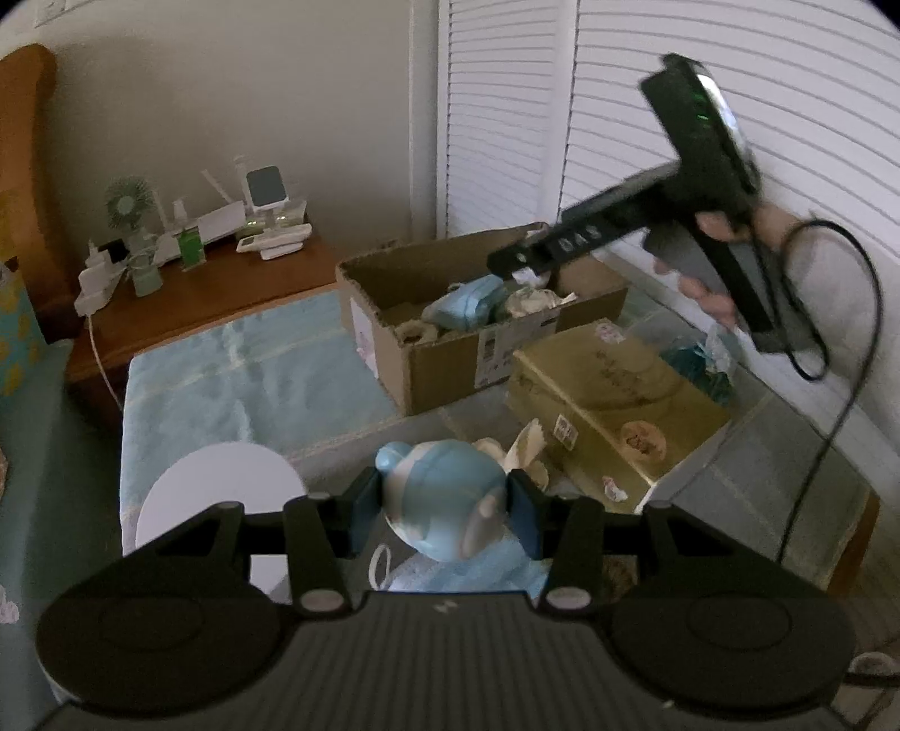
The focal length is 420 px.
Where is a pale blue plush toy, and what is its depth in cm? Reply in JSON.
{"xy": [442, 491], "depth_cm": 12.5}
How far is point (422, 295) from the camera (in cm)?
40.6
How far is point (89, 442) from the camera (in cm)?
47.9
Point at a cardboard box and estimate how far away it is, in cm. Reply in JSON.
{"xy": [629, 430], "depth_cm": 22.3}
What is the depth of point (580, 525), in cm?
8.4
